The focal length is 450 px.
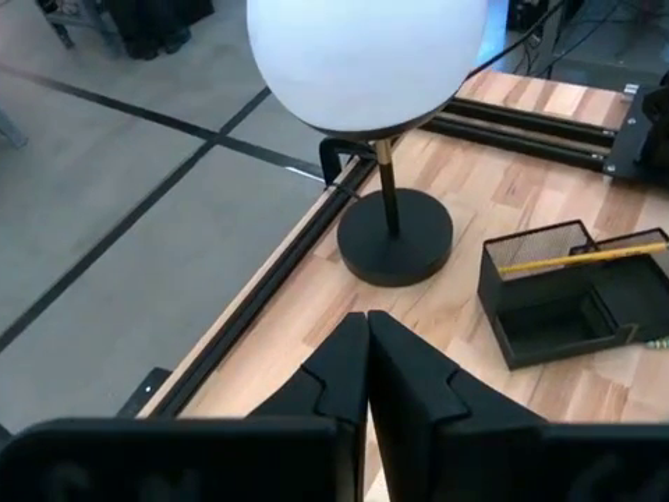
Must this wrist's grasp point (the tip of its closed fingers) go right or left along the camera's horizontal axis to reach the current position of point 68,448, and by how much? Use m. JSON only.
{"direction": "left", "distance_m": 0.029}

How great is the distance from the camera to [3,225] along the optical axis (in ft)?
7.267

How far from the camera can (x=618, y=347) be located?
18.98 inches

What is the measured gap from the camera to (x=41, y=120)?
110.51 inches

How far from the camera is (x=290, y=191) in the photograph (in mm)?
2020

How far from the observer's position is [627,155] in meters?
0.618

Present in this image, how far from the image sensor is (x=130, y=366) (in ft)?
5.233

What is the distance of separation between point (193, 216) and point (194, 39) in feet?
5.811

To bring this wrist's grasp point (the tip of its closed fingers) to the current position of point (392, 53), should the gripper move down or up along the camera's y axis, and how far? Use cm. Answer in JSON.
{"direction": "up", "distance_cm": 16.3}

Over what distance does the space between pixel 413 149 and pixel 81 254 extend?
178.9 cm

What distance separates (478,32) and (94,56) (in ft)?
12.040

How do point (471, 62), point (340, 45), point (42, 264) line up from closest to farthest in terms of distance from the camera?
point (340, 45) → point (471, 62) → point (42, 264)

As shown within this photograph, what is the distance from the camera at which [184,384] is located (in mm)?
528

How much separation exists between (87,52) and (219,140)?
1.815 m

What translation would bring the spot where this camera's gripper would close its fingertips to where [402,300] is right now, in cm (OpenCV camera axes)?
(7.5, 4.2, 45.5)

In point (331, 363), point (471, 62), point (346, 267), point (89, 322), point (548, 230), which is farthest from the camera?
point (89, 322)

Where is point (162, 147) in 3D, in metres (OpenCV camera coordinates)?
(-0.927, -0.557, 2.410)

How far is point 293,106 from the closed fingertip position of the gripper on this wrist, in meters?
0.307

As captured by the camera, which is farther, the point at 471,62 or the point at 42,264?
the point at 42,264

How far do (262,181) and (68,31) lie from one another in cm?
277.1

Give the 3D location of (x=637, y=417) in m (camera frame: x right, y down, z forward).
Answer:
(0.294, 0.162, 0.437)

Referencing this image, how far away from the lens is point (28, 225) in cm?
218.2

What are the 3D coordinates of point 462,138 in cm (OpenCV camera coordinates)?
(20.5, -18.1, 73.1)

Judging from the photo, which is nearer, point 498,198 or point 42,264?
point 498,198

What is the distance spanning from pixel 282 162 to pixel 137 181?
752 mm

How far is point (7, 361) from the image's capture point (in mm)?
1695
